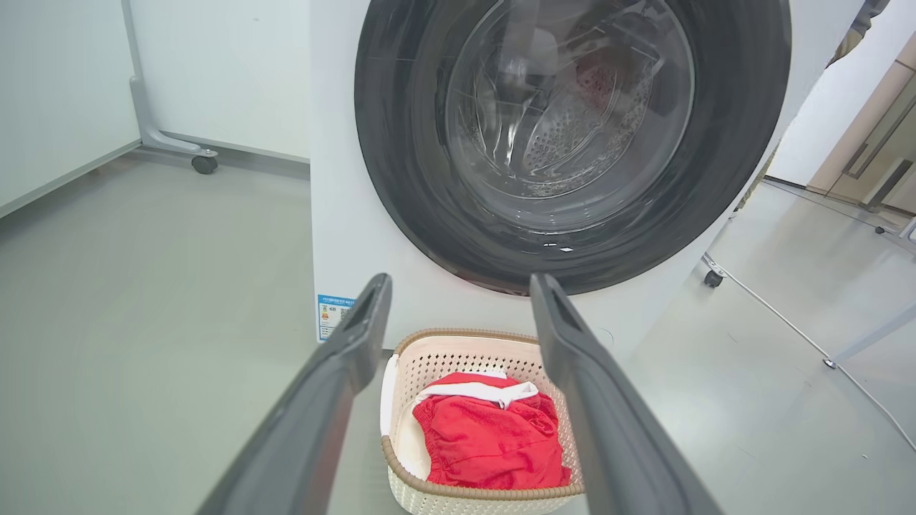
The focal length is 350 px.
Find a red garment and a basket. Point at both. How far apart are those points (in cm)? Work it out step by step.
Red garment: at (494, 449), depth: about 48.9 cm
Basket: at (437, 352), depth: about 57.7 cm
Difference across the image: about 14.5 cm
Depth difference = 57.7 - 48.9 = 8.8 cm
Distance = sqrt(difference across the image^2 + depth difference^2) = sqrt(14.5^2 + 8.8^2) = 17.0 cm
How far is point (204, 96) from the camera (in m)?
1.107
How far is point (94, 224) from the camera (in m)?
0.823
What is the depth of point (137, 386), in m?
0.543
